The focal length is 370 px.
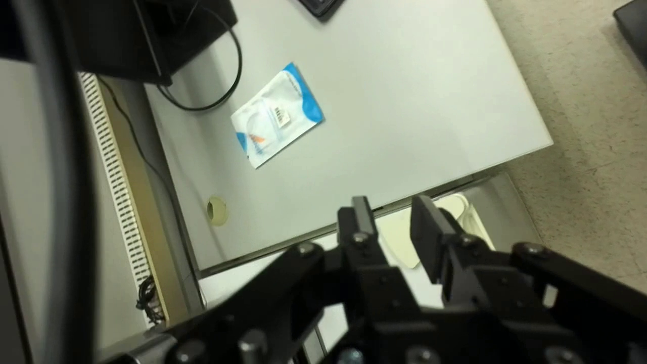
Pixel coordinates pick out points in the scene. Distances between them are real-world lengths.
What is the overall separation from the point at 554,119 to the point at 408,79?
773mm

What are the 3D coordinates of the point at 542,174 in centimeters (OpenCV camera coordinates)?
(69.0, -2.7, 117.4)

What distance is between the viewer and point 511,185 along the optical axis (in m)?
1.079

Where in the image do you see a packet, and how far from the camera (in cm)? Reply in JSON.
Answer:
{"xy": [277, 116], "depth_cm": 76.1}

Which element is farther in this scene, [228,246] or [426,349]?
[228,246]

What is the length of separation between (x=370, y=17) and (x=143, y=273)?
0.692m

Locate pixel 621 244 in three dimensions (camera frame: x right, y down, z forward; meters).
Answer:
(0.868, 0.178, 1.083)

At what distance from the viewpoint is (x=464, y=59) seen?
0.583 m

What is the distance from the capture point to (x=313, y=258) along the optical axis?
0.116m

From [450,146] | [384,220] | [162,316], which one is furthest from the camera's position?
[162,316]

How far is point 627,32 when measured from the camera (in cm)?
99.9

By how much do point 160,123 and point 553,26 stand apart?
1.181 m

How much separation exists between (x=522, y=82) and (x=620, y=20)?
74.8cm

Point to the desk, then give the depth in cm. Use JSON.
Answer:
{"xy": [404, 101], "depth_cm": 63.3}

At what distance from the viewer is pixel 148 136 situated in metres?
0.930

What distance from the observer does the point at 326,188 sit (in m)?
0.716

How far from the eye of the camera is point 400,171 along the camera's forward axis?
0.642 metres

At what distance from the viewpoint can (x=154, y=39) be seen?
0.659 meters

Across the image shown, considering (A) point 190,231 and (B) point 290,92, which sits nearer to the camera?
(B) point 290,92
